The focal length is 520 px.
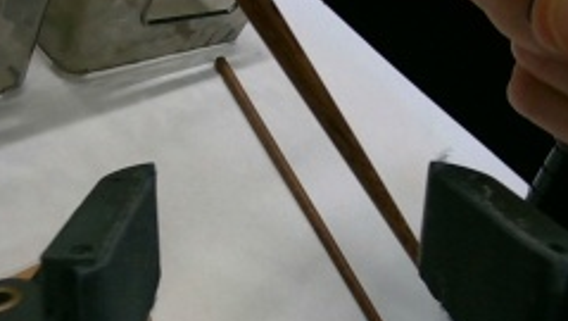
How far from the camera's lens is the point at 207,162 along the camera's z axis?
27.0 cm

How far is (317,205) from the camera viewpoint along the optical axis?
29.8cm

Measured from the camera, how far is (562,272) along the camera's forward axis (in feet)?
0.231

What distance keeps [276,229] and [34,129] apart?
4.97 inches

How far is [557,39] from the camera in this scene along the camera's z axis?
105mm

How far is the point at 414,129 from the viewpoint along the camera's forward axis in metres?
0.429

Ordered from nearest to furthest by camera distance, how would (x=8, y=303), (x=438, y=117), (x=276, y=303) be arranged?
(x=8, y=303), (x=276, y=303), (x=438, y=117)

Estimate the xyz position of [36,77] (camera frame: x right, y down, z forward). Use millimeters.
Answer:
(-120, -40, 242)

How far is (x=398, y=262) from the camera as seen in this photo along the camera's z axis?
304 mm

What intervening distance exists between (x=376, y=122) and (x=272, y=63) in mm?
94

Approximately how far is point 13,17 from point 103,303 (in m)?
0.163

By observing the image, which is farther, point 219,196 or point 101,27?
point 219,196

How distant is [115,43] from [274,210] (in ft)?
0.389

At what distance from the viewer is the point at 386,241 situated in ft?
1.021

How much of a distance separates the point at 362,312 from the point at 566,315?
7.78 inches

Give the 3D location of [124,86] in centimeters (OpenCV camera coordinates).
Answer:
(-8.6, -3.9, 27.2)

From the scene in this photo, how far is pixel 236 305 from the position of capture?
8.74 inches

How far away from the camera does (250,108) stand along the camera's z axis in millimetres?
317

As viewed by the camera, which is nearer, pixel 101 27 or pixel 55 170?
pixel 55 170

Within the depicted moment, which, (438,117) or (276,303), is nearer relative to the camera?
(276,303)

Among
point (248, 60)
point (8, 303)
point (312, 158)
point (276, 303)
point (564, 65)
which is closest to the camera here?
point (8, 303)

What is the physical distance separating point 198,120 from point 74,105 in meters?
0.069

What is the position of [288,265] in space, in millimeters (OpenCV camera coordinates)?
(2, 52, 255)
